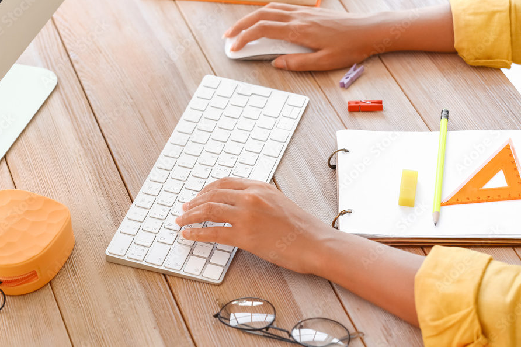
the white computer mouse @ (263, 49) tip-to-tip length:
0.110 m
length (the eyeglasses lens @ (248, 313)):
0.057 m
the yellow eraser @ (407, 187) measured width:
0.017 m
